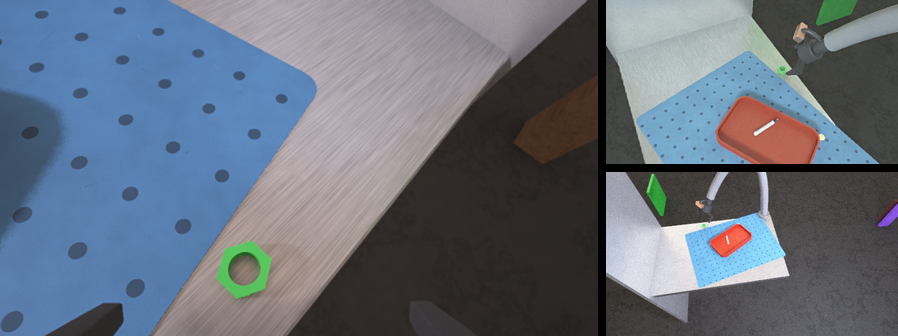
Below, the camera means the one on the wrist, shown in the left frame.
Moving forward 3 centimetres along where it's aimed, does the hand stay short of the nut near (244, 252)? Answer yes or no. yes
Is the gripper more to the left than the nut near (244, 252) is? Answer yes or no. no
